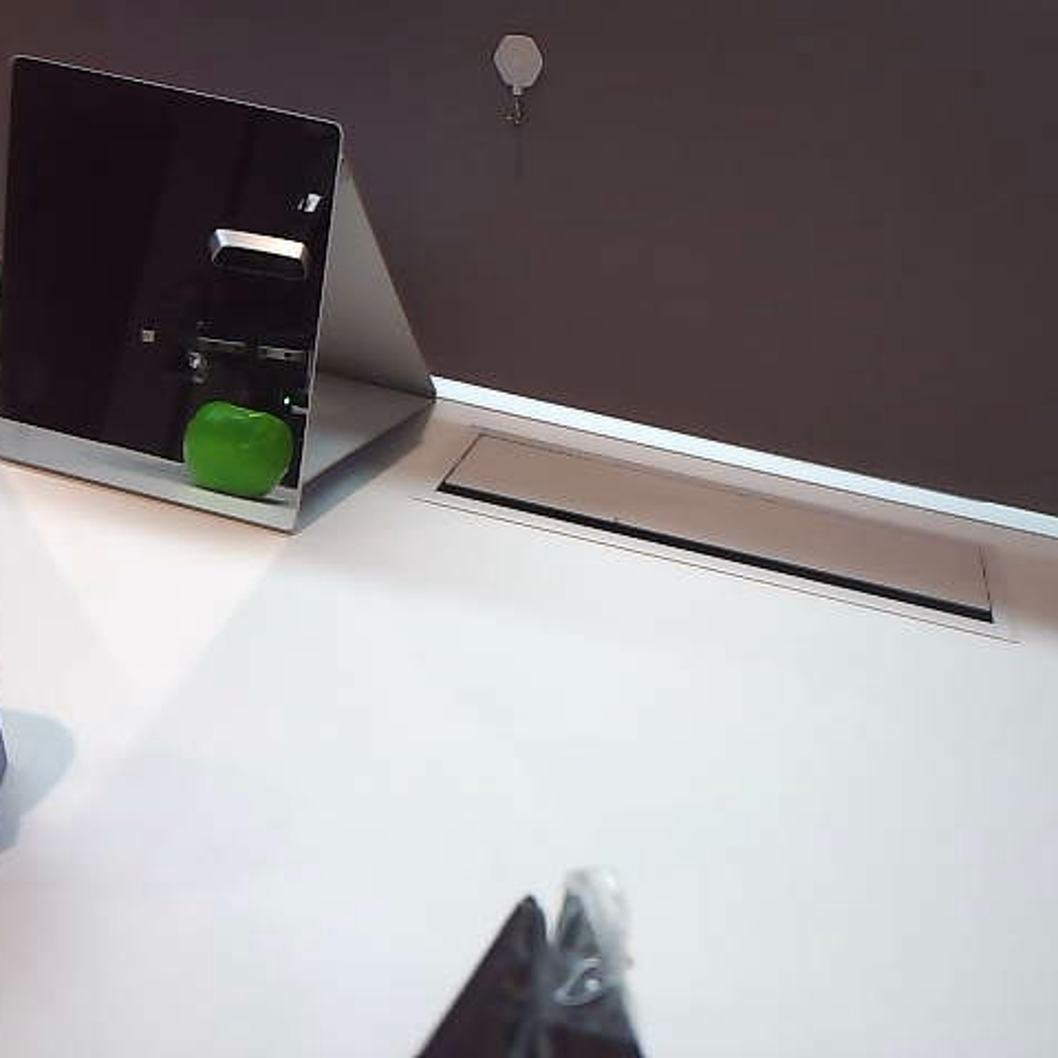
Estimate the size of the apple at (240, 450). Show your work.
Physical size ≈ 6.5 cm
Edges: (184, 436), (290, 464)
Apparent size = √((290 − 184)² + (464 − 436)²) = 110 px
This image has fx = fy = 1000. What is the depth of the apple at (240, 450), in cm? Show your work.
Distance = focal length × physical size / apparent size = 1000 × 6.5 / 110 = 59.1 cm
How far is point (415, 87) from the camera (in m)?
0.66
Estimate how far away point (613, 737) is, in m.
0.49
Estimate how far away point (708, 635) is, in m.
0.58
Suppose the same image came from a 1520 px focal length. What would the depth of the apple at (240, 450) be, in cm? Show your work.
Distance = focal length × physical size / apparent size = 1520 × 6.5 / 110 = 89.8 cm
